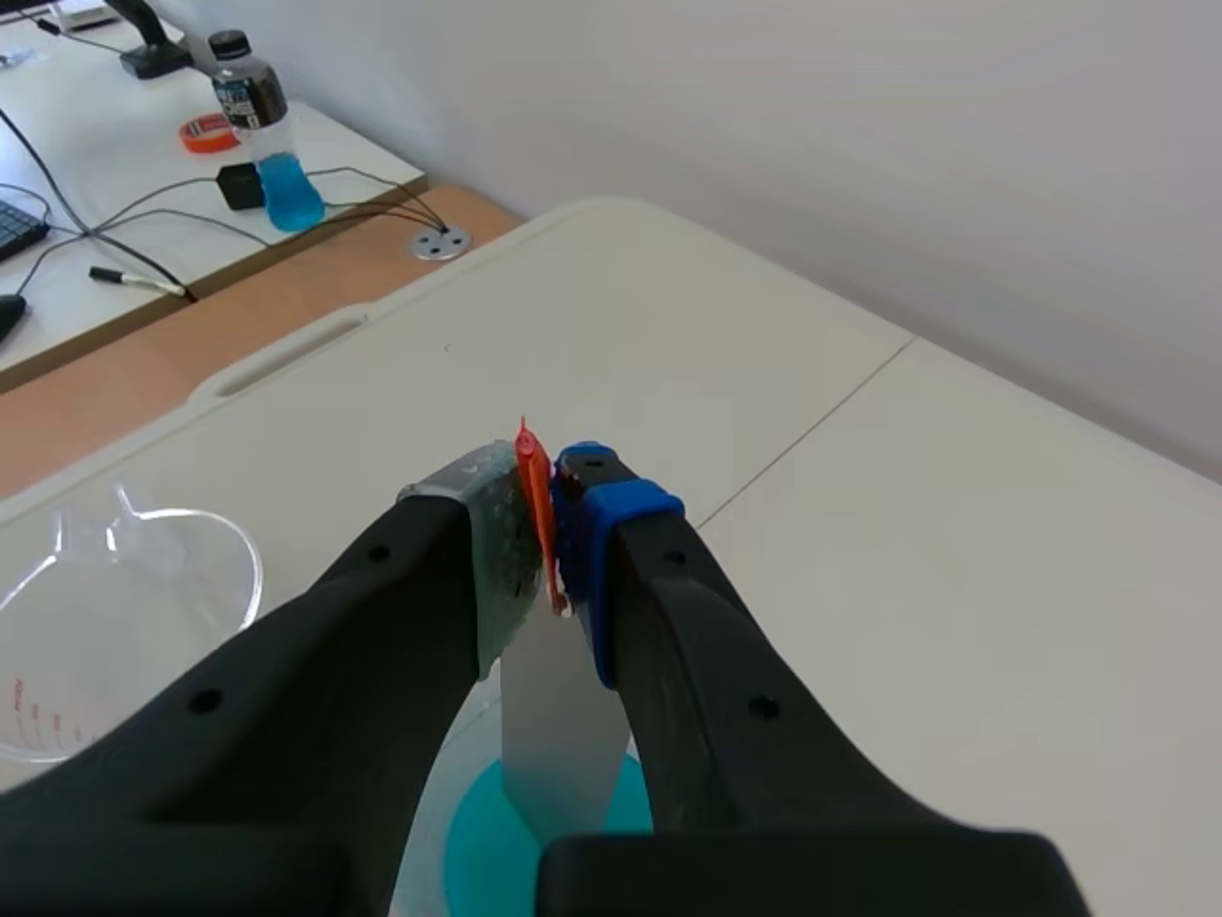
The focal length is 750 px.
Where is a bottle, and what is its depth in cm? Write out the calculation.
Location: (243, 81)
Edge pixels: (242, 139), (287, 120)
Apparent span = sqrt((287 - 242)^2 + (139 - 120)^2) = 49 px
True span: about 5.7 cm
Distance from the camera = focal length * true span / apparent span = 750 * 5.7 / 49 = 87.2 cm
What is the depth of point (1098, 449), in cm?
37.3
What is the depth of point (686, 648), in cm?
7.3
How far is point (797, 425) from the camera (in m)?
0.394
